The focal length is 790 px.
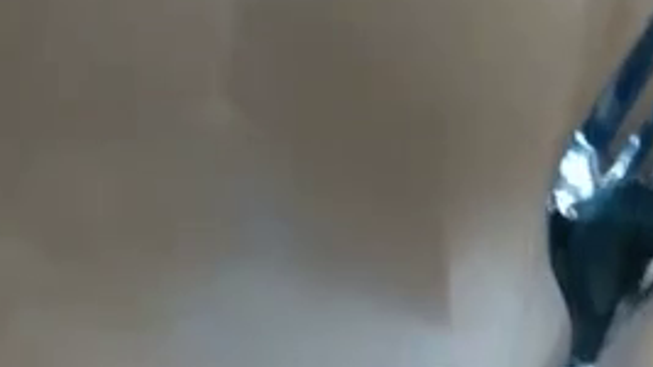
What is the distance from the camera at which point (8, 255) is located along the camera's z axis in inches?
4.97

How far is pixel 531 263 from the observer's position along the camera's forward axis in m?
0.115

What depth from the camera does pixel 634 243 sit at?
0.111m

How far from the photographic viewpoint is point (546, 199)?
112 mm

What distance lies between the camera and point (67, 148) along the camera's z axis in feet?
0.393

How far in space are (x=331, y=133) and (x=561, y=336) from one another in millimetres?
46

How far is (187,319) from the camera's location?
12.6 centimetres

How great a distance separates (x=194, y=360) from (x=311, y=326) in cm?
1.9

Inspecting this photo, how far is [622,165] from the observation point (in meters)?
0.108

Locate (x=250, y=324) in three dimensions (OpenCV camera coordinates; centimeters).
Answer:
(-1.1, 2.2, 12.4)

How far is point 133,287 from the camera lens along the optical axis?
12.5 centimetres

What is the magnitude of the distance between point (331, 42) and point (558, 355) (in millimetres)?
58

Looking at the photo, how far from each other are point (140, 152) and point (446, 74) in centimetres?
4.4

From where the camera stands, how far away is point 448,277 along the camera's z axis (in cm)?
11.7

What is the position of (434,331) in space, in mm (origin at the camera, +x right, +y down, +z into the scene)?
(17, 23, 120)

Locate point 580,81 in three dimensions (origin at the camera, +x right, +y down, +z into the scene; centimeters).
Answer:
(3.5, -1.4, 10.6)

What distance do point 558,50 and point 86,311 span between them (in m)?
0.079
